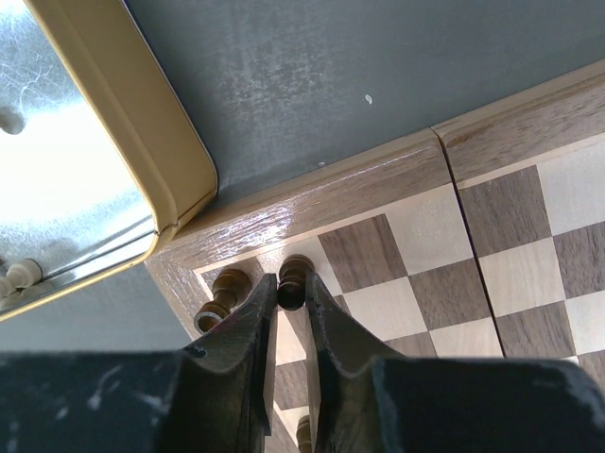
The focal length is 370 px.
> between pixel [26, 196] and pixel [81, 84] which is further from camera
pixel [26, 196]
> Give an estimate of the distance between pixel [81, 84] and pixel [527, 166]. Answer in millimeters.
153 millimeters
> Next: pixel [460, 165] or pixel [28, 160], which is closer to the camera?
pixel [460, 165]
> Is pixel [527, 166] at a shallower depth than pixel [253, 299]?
no
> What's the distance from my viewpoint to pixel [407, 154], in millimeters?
139 millimeters
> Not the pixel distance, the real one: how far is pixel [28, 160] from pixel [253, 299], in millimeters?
159 millimeters
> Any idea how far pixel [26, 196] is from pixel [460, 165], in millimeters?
216 millimeters
